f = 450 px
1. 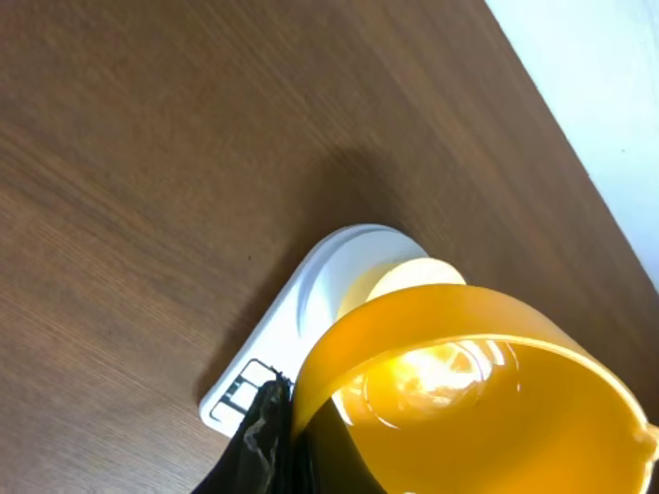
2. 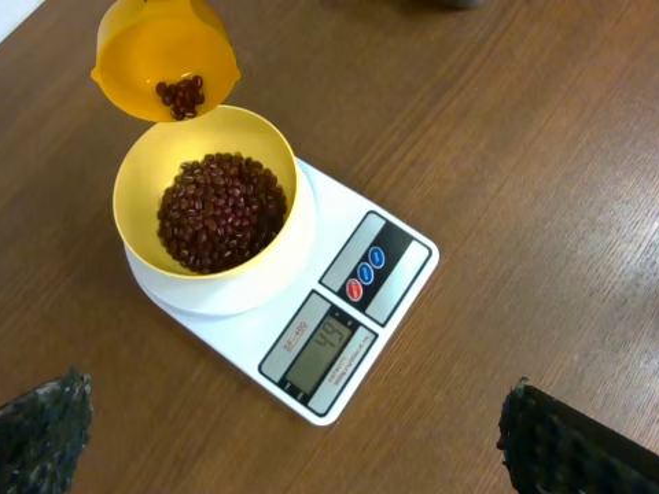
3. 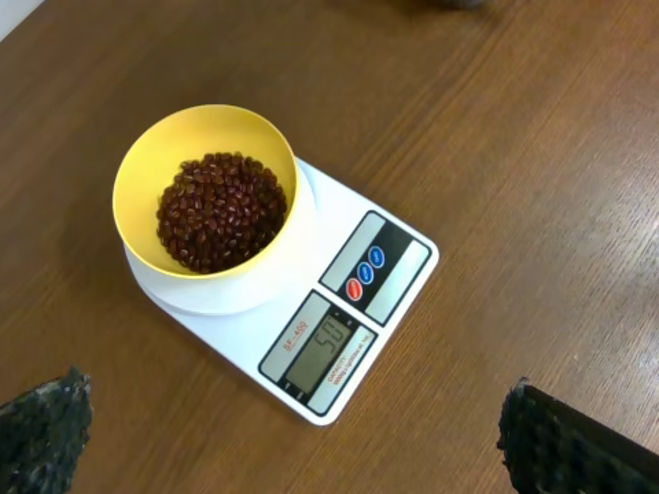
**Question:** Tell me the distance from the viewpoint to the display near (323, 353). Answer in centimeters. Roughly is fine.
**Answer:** 31 cm

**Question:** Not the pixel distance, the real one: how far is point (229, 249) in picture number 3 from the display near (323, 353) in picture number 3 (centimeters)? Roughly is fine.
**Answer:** 10 cm

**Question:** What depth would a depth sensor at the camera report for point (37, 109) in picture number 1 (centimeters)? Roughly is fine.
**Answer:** 27 cm

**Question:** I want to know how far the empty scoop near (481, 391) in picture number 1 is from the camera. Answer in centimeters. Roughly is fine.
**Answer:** 11 cm

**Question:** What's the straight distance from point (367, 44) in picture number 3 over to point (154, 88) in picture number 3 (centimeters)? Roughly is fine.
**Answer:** 20 cm

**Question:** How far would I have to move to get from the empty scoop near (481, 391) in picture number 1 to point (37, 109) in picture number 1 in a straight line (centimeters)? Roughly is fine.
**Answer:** 30 cm

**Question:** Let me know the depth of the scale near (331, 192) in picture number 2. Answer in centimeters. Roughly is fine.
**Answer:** 34 cm

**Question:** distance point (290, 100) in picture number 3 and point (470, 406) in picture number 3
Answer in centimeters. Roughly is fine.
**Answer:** 29 cm

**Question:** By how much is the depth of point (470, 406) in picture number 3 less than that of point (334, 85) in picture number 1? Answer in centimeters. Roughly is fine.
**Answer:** 7 cm

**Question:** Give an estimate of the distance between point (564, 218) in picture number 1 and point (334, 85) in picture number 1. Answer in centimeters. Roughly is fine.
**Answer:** 36 cm

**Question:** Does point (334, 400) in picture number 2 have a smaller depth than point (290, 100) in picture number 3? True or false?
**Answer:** true

